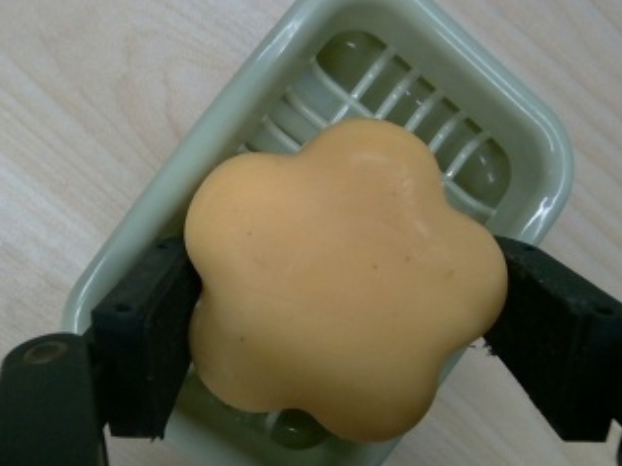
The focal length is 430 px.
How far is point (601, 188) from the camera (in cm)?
14.9
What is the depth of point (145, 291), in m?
0.071
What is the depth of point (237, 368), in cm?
7.8
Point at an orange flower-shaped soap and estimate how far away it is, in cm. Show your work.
Location: (352, 273)
Opposite edges: (341, 123), (353, 439)
Apparent size = √((353 - 341)² + (439 - 123)²) = 316 px
Physical size ≈ 5.6 cm
Distance from the camera = focal length × physical size / apparent size = 430 × 5.6 / 316 = 7.6 cm
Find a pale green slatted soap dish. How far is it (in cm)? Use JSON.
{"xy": [368, 58], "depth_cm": 11.8}
